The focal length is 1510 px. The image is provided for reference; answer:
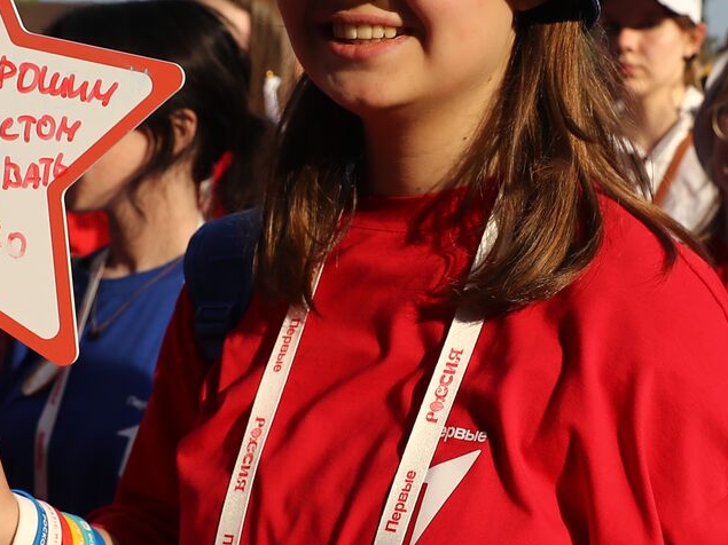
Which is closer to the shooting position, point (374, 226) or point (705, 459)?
point (705, 459)

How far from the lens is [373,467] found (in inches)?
64.3

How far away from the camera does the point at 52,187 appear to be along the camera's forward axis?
1.72 metres

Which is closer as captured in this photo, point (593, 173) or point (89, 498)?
point (593, 173)

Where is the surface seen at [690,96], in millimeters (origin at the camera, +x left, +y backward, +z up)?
(-1036, -4743, 558)

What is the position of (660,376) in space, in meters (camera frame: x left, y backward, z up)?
(-0.31, -1.55, -0.11)

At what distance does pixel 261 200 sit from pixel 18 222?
379 mm

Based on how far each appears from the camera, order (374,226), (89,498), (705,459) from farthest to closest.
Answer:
(89,498)
(374,226)
(705,459)

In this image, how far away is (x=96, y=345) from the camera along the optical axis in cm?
276

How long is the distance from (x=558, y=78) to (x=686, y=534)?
23.2 inches

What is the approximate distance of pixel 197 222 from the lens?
3.01 m

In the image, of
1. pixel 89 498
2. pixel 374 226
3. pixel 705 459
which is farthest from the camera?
pixel 89 498

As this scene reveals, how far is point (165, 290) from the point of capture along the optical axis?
2830 mm

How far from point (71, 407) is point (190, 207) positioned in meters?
0.49

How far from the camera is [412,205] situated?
1.83 m

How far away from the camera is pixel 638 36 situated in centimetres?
445

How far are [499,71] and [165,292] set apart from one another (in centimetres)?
117

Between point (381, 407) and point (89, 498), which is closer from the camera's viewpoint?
point (381, 407)

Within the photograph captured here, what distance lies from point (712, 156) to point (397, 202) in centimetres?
157

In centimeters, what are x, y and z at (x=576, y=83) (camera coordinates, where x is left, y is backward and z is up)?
(-26, -183, 23)

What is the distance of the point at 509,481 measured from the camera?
5.14 feet

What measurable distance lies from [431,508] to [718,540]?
0.29 m

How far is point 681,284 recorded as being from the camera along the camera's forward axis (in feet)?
5.36
